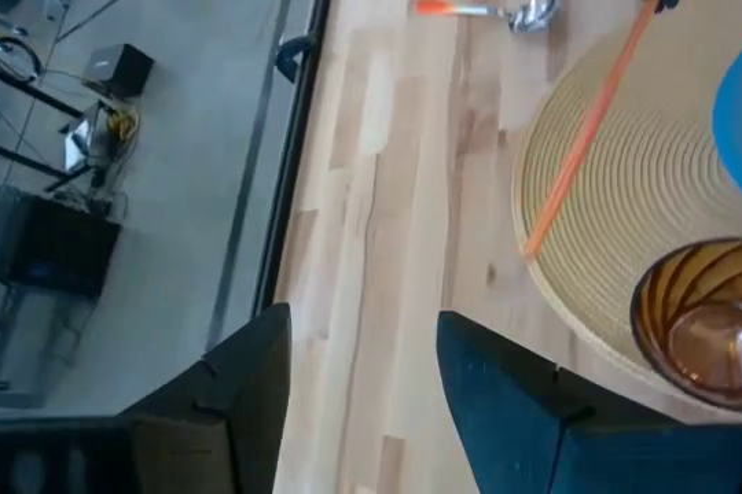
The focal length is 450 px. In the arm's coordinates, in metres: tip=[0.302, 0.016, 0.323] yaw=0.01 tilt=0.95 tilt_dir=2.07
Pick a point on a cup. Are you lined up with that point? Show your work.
Cup: pixel (700, 323)
Where the gripper would land if lowered straight down: (564, 423)
Offset right in the picture ≈ 0.104 m
Offset up in the picture ≈ 0.060 m
Picture right, in the arm's axes = (cos(yaw), sin(yaw)) = (cos(0.01), sin(0.01)) = (1.000, 0.010)
Picture up, in the arm's axes = (-sin(yaw), cos(yaw)) = (-0.010, 1.000)
Move = offset right · picture right + offset up · picture up = 0.104 · (1.000, 0.010) + 0.060 · (-0.010, 1.000) = (0.103, 0.061) m
Goal = tip + move = (0.302, 0.016) + (0.103, 0.061) = (0.405, 0.077) m
Length of the move = √(0.103² + 0.061²) = 0.120 m
Lined up (within 0.02 m)? 0.120 ≥ 0.02, so no
